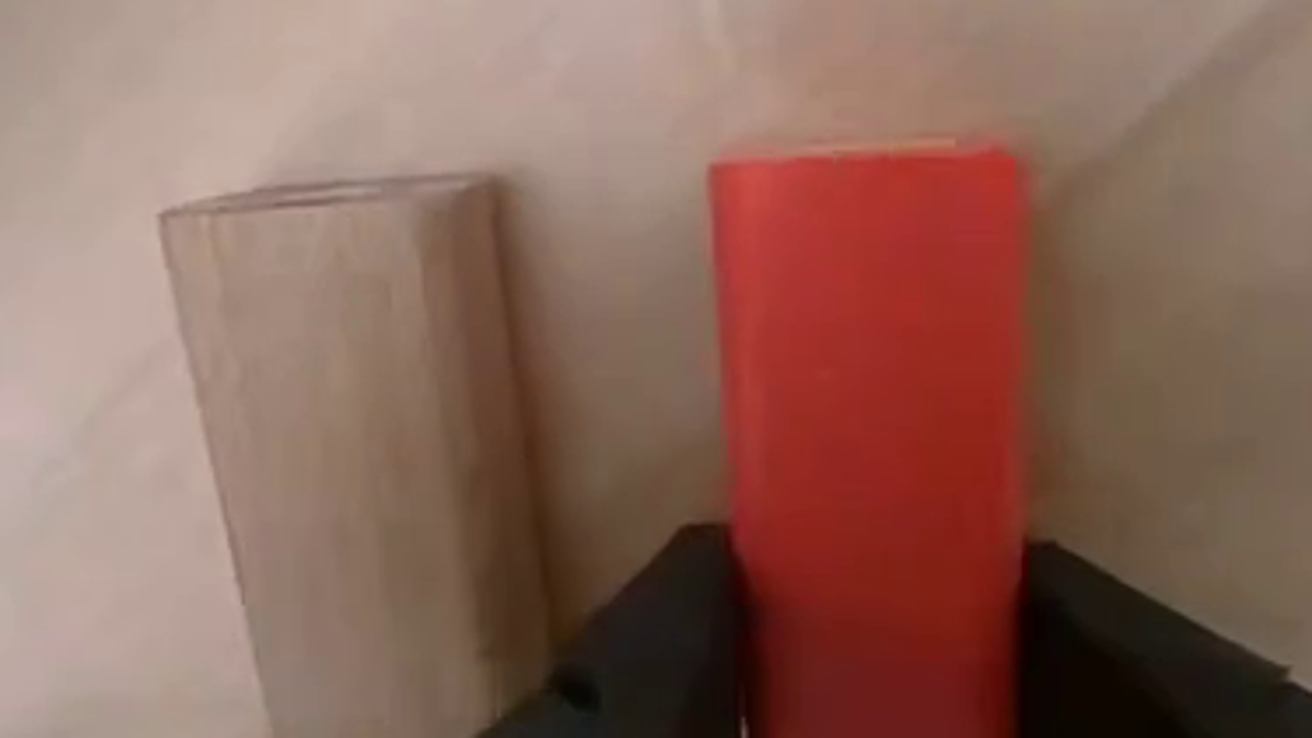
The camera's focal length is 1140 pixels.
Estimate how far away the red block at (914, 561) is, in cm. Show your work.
Actual size ~ 2.0 cm
Edges: (745, 569), (1018, 557)
Size in pixels = sqrt((1018 - 745)**2 + (569 - 557)**2) = 273 px
Distance from the camera = focal length * actual size / size in pixels = 1140 * 2.0 / 273 = 8.4 cm
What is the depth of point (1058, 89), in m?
0.088
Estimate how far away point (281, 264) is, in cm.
8.1
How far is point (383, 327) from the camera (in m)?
0.082
